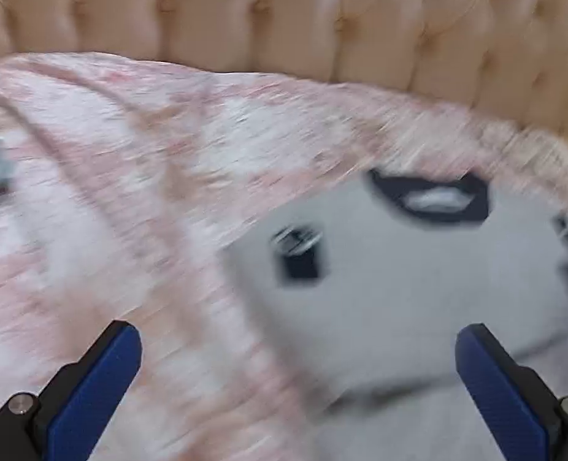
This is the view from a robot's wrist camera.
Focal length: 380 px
Measured from the camera, pixel column 18, row 263 is 9in away.
From the viewpoint of this photo, pixel column 251, row 251 is 11in away.
From where the picture was taken, pixel column 46, row 124 is about 13in away.
Relative to the camera, pixel column 351, row 365 sits at a depth of 9in.
